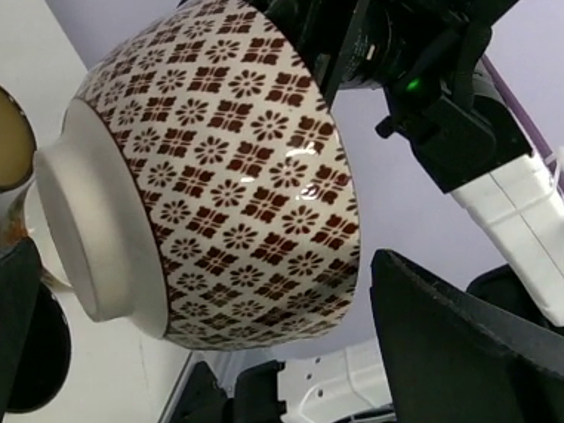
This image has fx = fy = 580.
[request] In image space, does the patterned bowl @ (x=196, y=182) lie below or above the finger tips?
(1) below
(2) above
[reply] 2
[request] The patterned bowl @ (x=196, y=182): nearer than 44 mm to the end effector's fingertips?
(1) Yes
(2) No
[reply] 1
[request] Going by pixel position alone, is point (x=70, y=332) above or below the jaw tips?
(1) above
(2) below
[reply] 2
